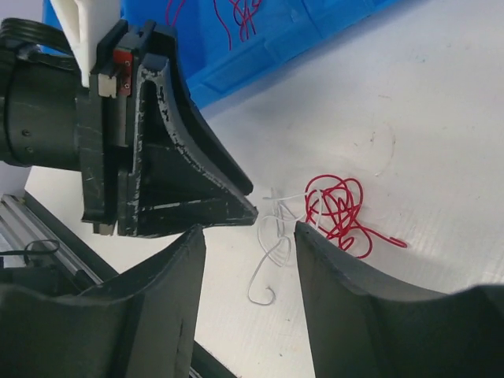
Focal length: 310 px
Right or left: which way to slide the gripper toward the blue divided bin located at column 267, row 47?
Answer: Right.
